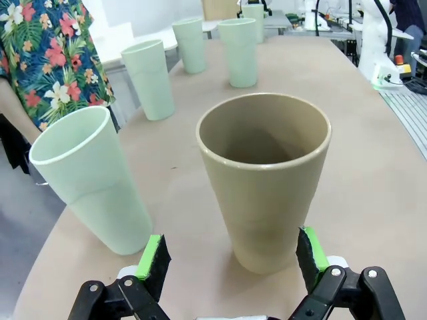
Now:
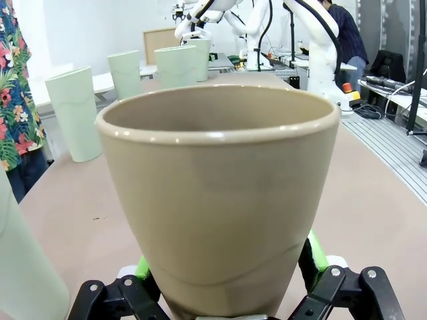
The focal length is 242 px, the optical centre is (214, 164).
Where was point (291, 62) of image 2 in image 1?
[348, 25]
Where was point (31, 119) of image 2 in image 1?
[100, 80]
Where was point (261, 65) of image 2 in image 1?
[319, 26]
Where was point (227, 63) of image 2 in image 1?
[285, 21]
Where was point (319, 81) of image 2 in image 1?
[371, 52]
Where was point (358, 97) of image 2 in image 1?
[409, 70]
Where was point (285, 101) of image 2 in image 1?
[310, 107]
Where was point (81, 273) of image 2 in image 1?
[161, 207]
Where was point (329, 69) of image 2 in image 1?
[381, 41]
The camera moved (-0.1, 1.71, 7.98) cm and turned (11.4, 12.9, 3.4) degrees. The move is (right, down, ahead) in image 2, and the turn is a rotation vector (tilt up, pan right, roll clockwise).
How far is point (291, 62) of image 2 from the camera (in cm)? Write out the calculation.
In image 1: (348, 25)
Lens distortion: too large to triangulate
Estimated depth: about 202.2 cm
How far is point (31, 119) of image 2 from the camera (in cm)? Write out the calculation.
In image 1: (100, 80)
Lens distortion: too large to triangulate
Estimated depth: about 56.1 cm
